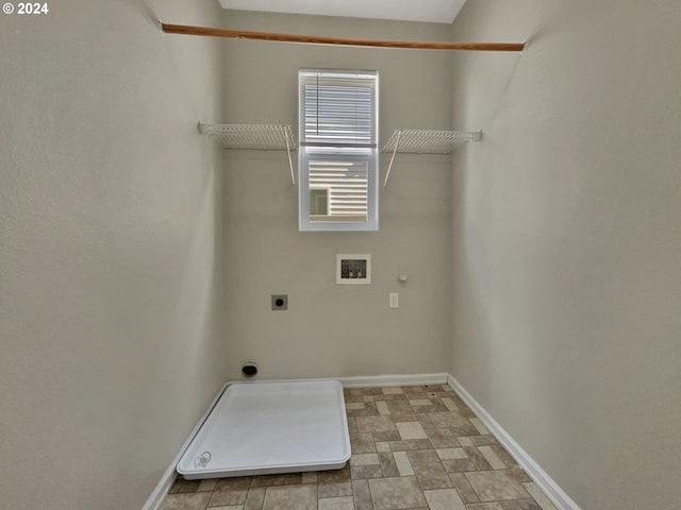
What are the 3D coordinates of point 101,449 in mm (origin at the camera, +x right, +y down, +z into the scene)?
(-769, 629, 948)

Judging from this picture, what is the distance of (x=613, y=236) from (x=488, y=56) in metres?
1.39

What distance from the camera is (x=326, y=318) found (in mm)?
2316

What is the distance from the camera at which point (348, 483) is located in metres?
1.41

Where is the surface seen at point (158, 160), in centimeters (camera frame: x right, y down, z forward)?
(-80, -41, 129)

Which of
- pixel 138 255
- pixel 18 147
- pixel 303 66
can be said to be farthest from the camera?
pixel 303 66

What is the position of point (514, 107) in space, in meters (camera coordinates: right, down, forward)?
(0.93, -0.78, 1.57)

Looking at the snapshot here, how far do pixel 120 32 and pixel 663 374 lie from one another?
2.10 m

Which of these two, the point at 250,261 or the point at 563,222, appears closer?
the point at 563,222

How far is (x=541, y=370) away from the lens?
1.37 metres

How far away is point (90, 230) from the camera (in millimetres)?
898

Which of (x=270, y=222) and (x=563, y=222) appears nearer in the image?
(x=563, y=222)

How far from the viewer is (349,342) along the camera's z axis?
2.33 meters

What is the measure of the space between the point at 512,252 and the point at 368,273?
1031mm

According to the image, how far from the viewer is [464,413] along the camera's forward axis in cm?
196

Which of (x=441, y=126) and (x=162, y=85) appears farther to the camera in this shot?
(x=441, y=126)

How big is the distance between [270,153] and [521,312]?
6.38 ft

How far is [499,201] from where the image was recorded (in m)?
1.71

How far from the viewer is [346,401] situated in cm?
213

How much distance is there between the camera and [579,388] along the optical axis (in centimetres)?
116

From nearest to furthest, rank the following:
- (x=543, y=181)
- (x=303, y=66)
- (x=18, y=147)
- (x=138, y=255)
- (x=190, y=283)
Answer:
(x=18, y=147) < (x=138, y=255) < (x=543, y=181) < (x=190, y=283) < (x=303, y=66)

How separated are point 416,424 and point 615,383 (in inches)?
44.9

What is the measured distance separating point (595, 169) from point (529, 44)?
31.4 inches
